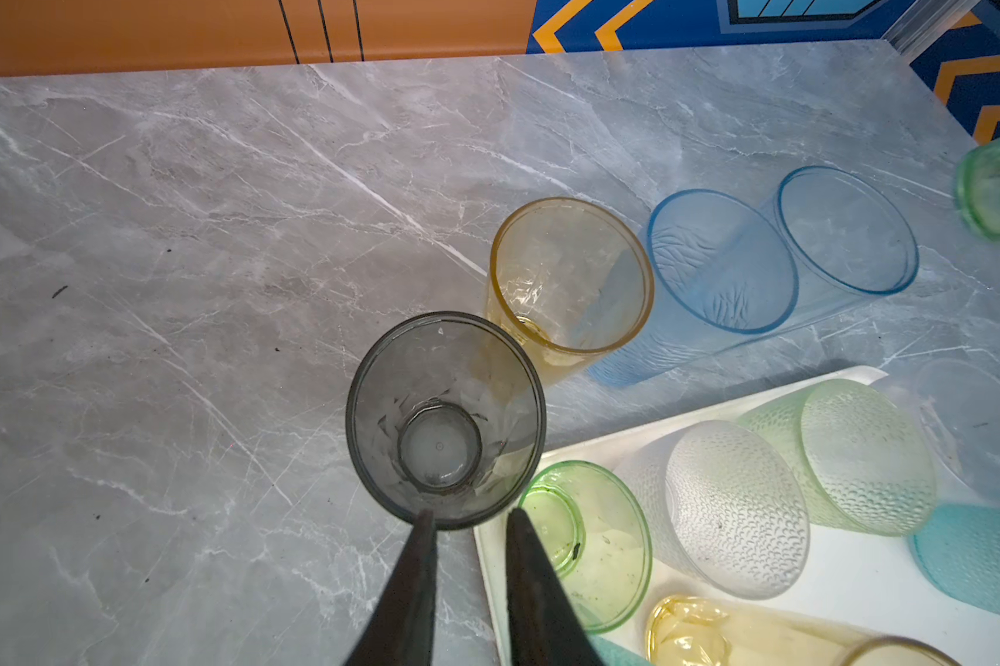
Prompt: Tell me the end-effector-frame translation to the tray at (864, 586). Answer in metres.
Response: Move 0.282 m to the right, 0.206 m down and 0.104 m forward.

